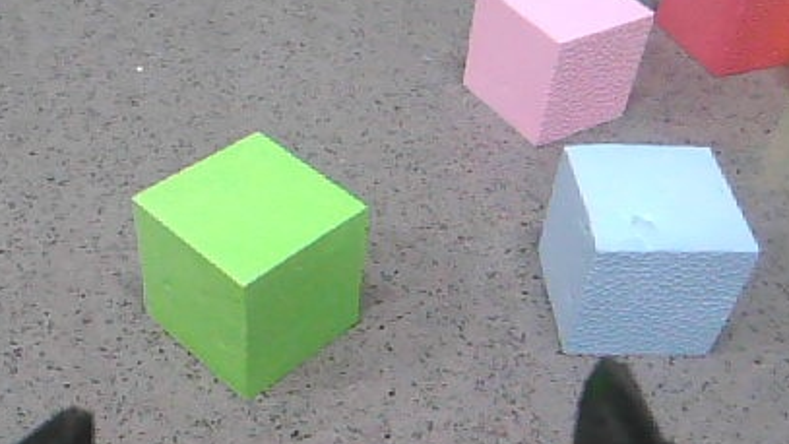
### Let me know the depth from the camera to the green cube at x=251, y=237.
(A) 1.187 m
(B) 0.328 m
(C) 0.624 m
B

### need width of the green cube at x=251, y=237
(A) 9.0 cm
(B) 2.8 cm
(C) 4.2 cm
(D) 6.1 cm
A

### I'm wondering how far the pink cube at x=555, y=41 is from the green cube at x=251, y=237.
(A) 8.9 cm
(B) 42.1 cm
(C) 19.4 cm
C

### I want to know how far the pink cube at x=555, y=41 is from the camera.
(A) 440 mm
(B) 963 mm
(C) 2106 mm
A

